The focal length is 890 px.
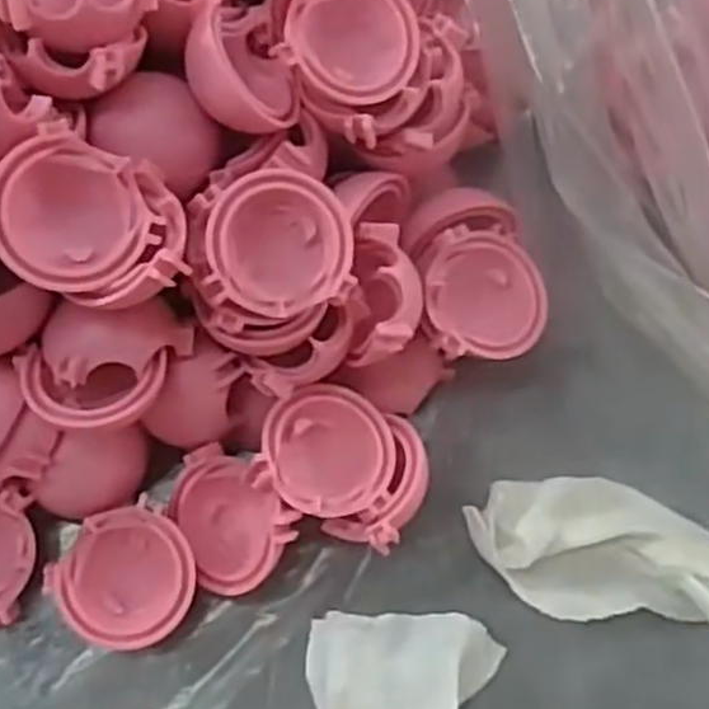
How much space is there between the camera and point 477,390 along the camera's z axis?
22.6 centimetres

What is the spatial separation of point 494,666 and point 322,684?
0.039 meters

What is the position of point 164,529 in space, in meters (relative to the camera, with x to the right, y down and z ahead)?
(-0.042, 0.038, 0.196)

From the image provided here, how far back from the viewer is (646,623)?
211mm

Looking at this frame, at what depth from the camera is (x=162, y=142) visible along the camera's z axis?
0.603 feet

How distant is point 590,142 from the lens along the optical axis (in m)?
0.206

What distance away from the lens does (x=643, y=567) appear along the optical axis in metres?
0.208

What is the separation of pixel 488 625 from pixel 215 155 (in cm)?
12.3

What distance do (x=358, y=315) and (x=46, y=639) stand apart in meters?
0.101

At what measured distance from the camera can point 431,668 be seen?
0.198m

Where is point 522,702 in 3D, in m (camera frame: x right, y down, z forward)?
(0.037, 0.077, 0.205)

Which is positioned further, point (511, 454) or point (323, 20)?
point (511, 454)

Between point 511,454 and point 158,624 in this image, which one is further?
point 511,454

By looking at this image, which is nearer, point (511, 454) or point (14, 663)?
point (14, 663)

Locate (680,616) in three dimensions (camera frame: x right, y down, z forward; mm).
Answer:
(73, 59, 208)

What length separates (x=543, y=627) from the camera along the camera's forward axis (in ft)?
0.686

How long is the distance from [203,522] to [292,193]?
3.11 inches

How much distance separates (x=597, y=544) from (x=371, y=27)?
5.01 inches

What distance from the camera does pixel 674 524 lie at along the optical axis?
20.9 cm

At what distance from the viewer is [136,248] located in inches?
6.72

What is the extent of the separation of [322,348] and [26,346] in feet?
0.208
